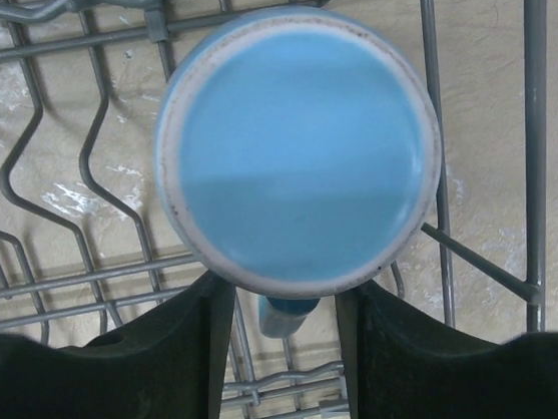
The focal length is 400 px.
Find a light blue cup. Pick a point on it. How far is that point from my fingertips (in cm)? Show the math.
Where the fingertips would meet: at (284, 266), depth ≈ 15.0 cm
Light blue cup: at (296, 149), depth ≈ 8.0 cm
Ahead = object depth - fingertip depth = 8.0 - 15.0 = -7.0 cm
Right of the fingertips ≈ 0.3 cm
Down from the fingertips ≈ -3.1 cm
Total distance = √(ahead² + right² + down²) = √((-7.0)² + 0.3² + (-3.1)²) = 7.7 cm
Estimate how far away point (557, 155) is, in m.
0.198
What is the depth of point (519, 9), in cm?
17.8
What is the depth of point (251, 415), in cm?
22.1
